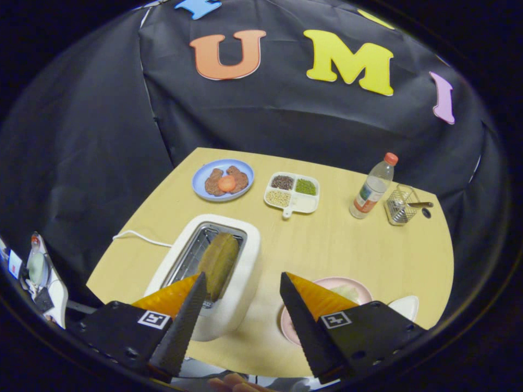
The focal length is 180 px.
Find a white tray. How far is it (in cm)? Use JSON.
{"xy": [302, 202], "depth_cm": 47.9}
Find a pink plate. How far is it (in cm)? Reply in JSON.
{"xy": [330, 282], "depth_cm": 29.9}
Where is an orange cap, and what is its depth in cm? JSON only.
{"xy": [391, 158], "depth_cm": 28.4}
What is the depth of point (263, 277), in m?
0.342
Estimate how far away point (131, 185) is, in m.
0.692
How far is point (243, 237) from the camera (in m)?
0.247
